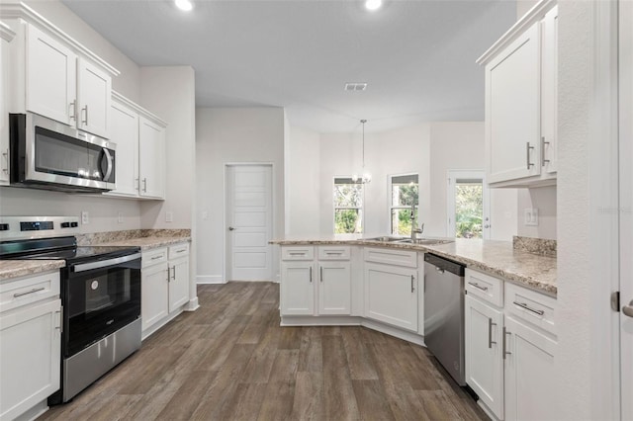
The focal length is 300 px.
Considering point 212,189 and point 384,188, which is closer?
point 212,189

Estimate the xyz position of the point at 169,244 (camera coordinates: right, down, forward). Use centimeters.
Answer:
(-156, 36, 313)

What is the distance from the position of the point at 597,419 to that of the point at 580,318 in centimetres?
30

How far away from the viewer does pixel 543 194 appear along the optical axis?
2105 millimetres

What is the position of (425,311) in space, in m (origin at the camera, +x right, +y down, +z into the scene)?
(0.93, 0.86, 2.51)

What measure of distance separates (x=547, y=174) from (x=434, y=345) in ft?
4.91

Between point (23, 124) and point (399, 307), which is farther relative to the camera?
point (399, 307)

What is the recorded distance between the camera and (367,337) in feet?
9.27

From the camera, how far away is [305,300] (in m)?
3.09

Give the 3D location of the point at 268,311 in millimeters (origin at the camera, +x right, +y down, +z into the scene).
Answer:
(-583, 1233, 3592)

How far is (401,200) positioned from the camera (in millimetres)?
6570

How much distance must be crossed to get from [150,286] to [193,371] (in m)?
0.99

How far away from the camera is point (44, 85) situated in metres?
1.96

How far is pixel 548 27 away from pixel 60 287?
3.14m

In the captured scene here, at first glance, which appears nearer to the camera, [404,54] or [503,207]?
[404,54]

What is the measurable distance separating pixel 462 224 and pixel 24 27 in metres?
6.60

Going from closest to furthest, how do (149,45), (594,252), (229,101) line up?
(594,252)
(149,45)
(229,101)

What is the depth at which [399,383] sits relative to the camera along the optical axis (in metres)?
2.03

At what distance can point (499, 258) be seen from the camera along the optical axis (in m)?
1.85

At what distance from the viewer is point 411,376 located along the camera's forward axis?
2.13 metres

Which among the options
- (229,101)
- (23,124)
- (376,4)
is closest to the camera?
(23,124)

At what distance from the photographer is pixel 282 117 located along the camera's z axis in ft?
16.7

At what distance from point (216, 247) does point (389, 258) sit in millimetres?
3199
